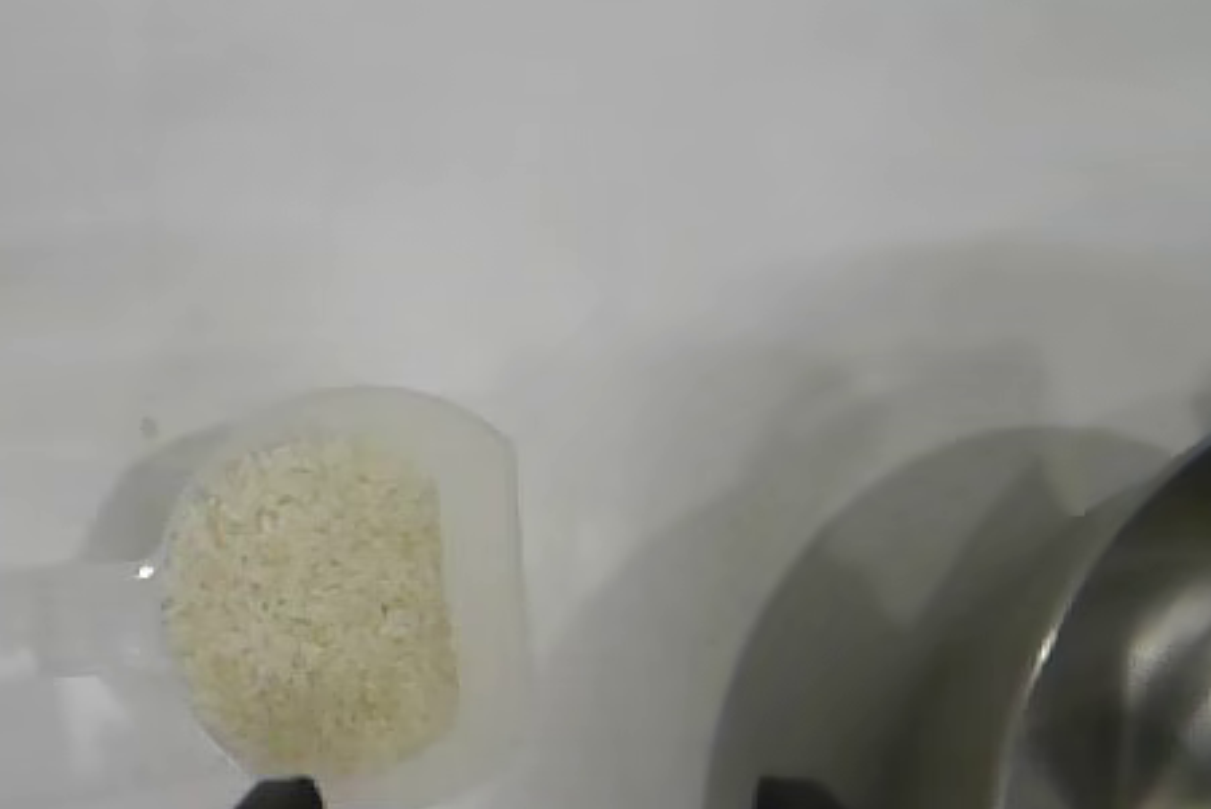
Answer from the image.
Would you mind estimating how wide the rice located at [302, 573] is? About 50mm.
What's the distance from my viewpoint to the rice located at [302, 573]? It's roughly 242mm from the lens.
